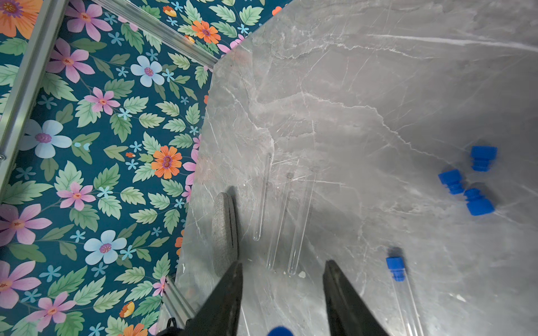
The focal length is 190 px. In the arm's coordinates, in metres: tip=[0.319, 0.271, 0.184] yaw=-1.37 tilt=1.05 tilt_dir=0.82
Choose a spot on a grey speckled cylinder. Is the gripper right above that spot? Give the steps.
Grey speckled cylinder: pixel (224, 233)
Where the gripper would land: (388, 250)
Error right in the image ≈ -0.291 m
Error up in the image ≈ 0.011 m
Image right, in the arm's axes = (cos(yaw), sin(yaw)) = (cos(-1.37), sin(-1.37)) = (0.199, -0.980)
Image up, in the arm's axes = (-sin(yaw), cos(yaw)) = (0.980, 0.199)
Move = error right × image right + error up × image up = -0.291 × (0.199, -0.980) + 0.011 × (0.980, 0.199) = (-0.047, 0.287) m
Goal = tip + move = (0.319, 0.271) + (-0.047, 0.287) = (0.272, 0.558) m
Length of the move = √((-0.047)² + 0.287²) = 0.291 m
Lined up (within 0.02 m)? 0.291 ≥ 0.02, so no
